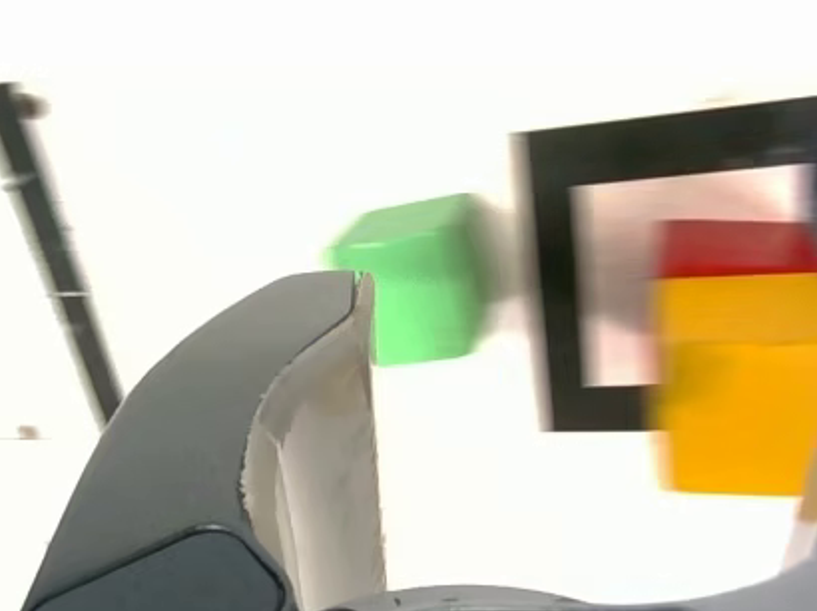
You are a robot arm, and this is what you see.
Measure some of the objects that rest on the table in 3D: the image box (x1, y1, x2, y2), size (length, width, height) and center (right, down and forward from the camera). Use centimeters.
green cube: [329, 195, 488, 366]; [4.1, 3.8, 4.1]; [0.4, -1.1, 24.5] cm

